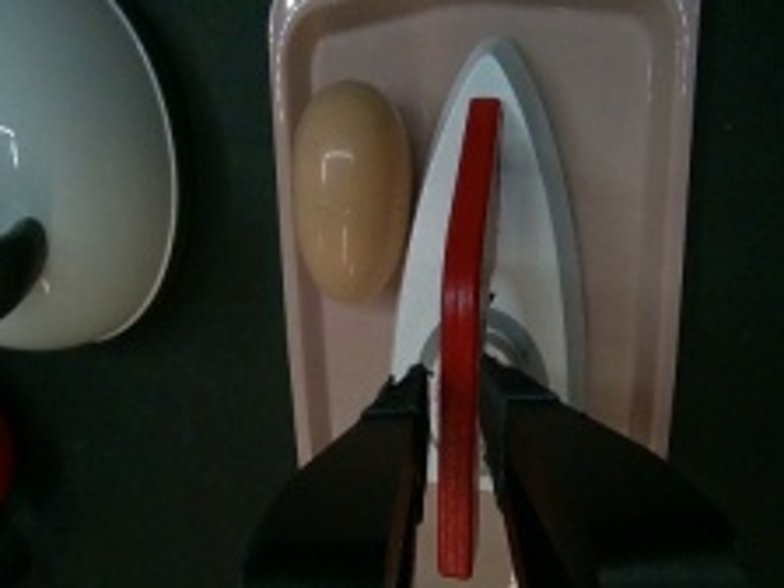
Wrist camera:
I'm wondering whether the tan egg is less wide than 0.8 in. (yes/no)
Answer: No
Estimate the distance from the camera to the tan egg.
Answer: 7.5 in
